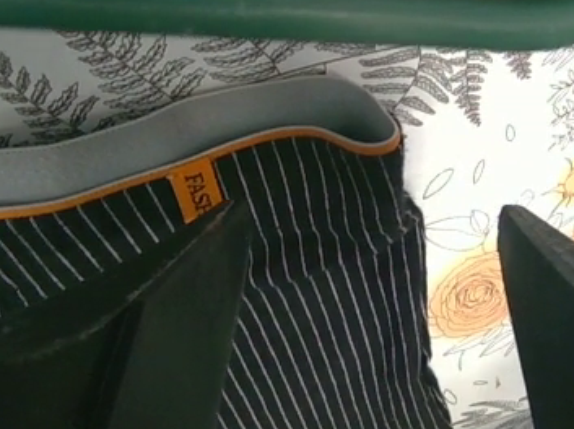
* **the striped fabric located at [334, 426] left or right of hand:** left
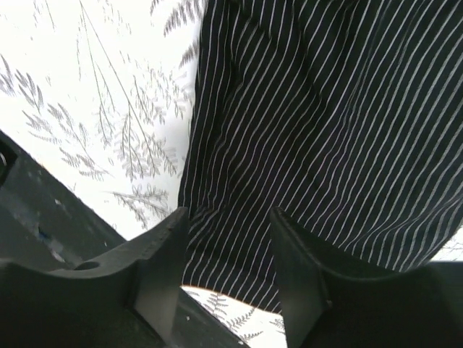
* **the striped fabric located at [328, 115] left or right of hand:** right
